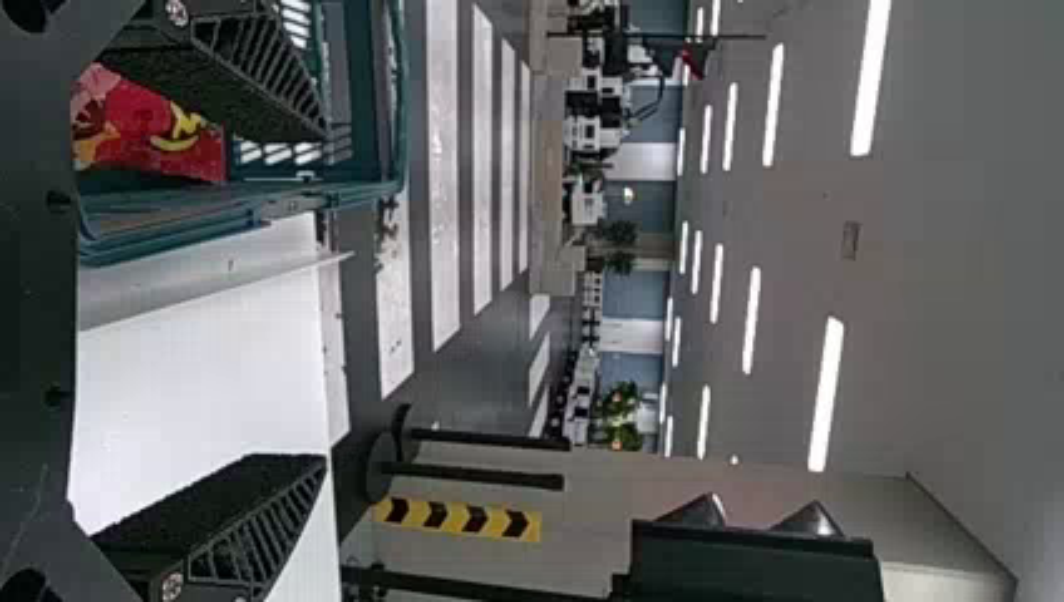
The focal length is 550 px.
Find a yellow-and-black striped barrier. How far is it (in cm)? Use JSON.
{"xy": [440, 517], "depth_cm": 249.3}
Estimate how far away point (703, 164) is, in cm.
987.4
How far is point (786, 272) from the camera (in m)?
5.13
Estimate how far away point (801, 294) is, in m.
4.69
